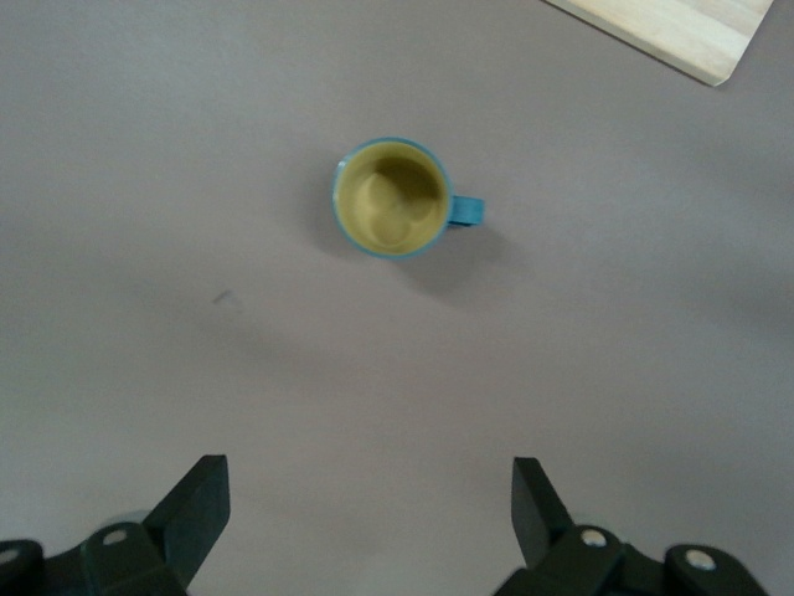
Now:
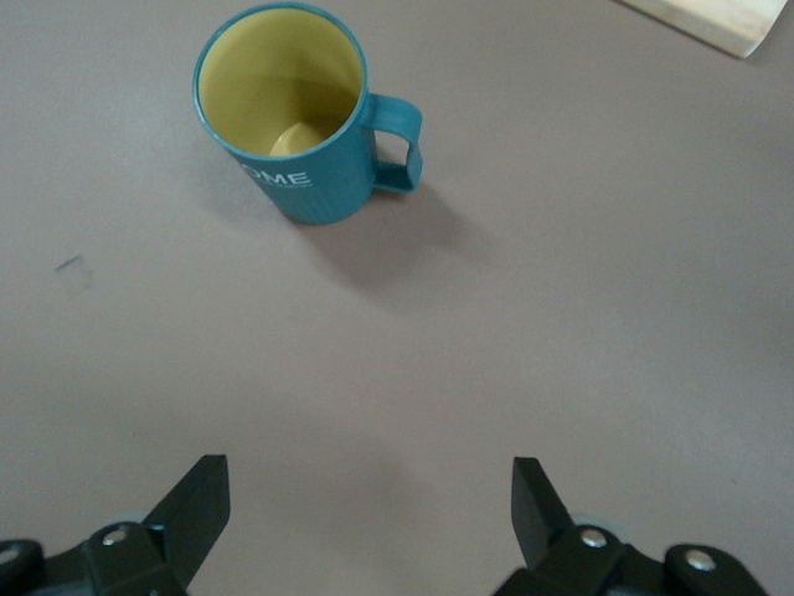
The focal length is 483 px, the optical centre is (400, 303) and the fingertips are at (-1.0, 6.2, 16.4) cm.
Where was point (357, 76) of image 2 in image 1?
[437, 172]
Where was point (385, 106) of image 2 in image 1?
[462, 204]
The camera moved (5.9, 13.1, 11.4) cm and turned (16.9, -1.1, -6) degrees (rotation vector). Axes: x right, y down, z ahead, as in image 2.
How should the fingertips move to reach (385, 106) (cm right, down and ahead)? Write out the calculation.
Match in image 1: (462, 204)
Lens distortion: small
Without the rotation = (462, 204) rotated by (-16.9, 1.1, 6) degrees = (473, 355)
Parallax in y = 355 − 106 = 249 px
Pixels from centre = 355 − 303 = 52 px
Depth = (focal length × move down − pixels from centre × move ahead) / parallax = (483 × 13.1 − 52 × 11.4) / 249 = (6327.3 − 592.8) / 249 = 5734.5 / 249 = 23.0 cm
Right of the camera = (x − centre x) × depth / focal length = (385 − 400) × 23.0 / 483 = -0.7 cm
Down from the camera = (y − centre y) × depth / focal length = (106 − 303) × 23.0 / 483 = -9.4 cm
Offset = (right, down, depth) − fingertips = (-0.7, -9.4, 23.0) − (-1.0, 6.2, 16.4) = (0.3, -15.6, 6.6) cm
If I closed now, would that point be between the fingertips? no
